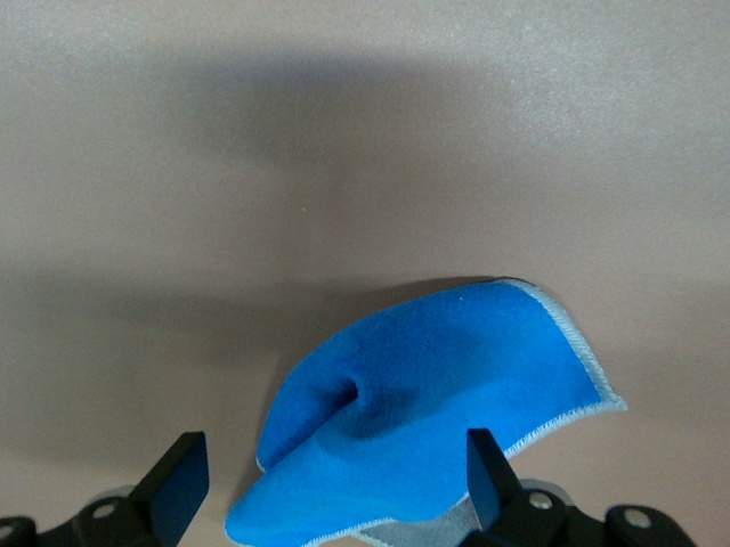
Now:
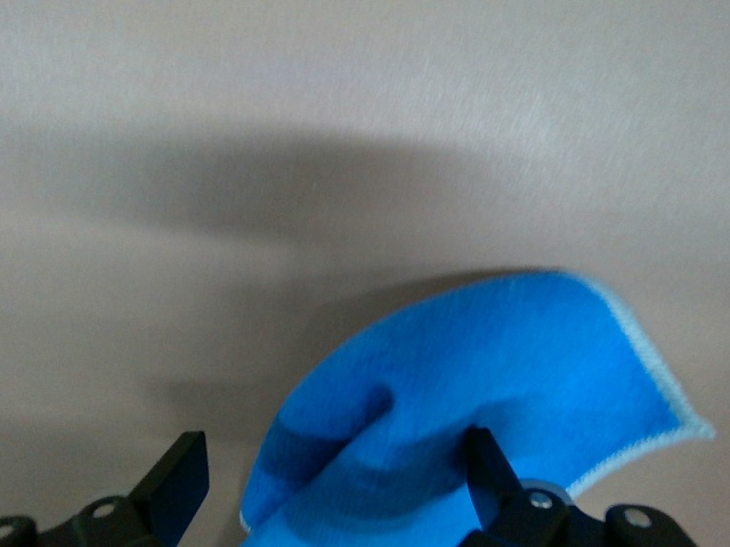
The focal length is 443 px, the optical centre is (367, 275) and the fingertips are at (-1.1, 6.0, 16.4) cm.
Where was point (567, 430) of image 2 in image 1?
[514, 401]
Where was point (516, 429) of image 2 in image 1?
[470, 403]
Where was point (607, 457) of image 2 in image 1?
[546, 422]
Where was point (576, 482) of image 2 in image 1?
[520, 441]
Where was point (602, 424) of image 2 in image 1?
[543, 397]
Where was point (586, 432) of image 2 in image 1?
[530, 403]
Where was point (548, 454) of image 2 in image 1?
[497, 420]
